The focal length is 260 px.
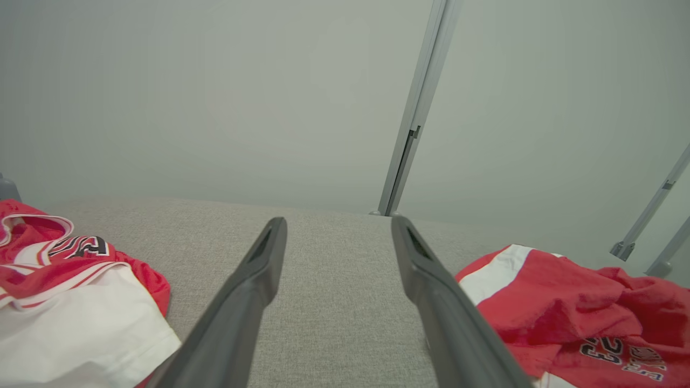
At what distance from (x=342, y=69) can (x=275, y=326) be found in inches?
22.46

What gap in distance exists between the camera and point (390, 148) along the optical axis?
28.23 inches

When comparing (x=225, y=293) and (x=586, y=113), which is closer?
(x=225, y=293)

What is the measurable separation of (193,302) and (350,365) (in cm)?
14.9

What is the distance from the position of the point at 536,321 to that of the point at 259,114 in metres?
0.628

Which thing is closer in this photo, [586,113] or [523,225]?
[586,113]

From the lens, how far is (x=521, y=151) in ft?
2.562

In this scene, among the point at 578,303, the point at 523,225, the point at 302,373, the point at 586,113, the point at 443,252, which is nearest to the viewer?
the point at 302,373

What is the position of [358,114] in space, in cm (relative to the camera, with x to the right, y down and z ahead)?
(3.4, -23.1, 66.2)

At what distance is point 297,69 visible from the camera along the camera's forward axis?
1.943ft

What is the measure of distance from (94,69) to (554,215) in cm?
135.3

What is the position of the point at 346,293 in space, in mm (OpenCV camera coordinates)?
(2, 92, 280)

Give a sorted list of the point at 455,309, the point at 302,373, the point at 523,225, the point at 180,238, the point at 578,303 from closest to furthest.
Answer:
1. the point at 455,309
2. the point at 302,373
3. the point at 578,303
4. the point at 180,238
5. the point at 523,225

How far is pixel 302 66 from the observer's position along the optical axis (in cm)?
59.2

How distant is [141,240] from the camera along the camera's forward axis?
0.994ft

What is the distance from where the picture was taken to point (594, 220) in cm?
94.1

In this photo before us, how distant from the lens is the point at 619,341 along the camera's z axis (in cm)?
22.9

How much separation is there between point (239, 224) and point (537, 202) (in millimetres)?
942

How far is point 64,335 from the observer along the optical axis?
15.4 centimetres

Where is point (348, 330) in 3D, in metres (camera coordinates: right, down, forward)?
(0.004, 0.113, 0.239)

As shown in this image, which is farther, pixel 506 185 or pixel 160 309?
pixel 506 185

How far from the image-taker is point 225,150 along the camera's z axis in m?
0.644

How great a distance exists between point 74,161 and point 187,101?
0.313 metres
